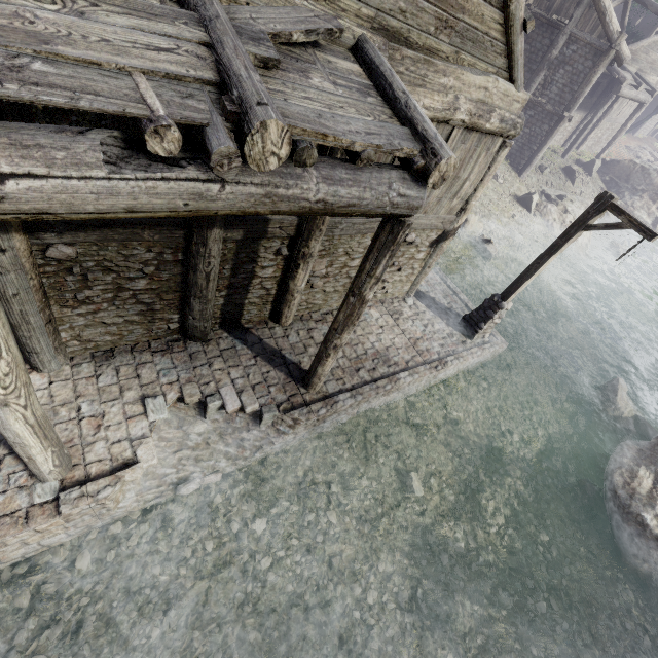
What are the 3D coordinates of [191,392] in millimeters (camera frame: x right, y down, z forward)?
(-2728, 1257, 6539)

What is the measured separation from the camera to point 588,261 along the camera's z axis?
1925 cm

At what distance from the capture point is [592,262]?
63.6 ft

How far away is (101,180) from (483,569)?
32.0ft

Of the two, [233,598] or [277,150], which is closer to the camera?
[277,150]

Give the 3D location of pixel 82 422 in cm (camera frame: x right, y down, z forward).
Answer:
(-421, 159, 562)

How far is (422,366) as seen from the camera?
9203 mm

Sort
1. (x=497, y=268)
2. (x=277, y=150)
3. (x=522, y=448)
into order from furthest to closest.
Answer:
(x=497, y=268) → (x=522, y=448) → (x=277, y=150)

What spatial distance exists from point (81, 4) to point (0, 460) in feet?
19.4

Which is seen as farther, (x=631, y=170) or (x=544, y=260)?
(x=631, y=170)

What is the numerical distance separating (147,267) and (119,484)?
3.53 metres

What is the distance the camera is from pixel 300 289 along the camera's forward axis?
25.0 ft

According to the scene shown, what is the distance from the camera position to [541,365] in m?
12.6

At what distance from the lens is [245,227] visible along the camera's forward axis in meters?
5.86

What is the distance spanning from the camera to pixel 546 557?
8.09 meters

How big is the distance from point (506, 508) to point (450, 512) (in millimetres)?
1751

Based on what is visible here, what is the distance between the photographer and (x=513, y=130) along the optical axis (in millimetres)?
7281

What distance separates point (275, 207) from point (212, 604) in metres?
6.68

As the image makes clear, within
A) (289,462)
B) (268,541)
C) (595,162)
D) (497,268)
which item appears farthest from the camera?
(595,162)

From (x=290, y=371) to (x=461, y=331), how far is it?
638cm

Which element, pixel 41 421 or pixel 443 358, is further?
pixel 443 358

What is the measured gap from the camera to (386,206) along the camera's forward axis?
3.93 m

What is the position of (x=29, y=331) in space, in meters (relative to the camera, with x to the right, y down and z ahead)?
(-4.64, 0.04, 5.10)
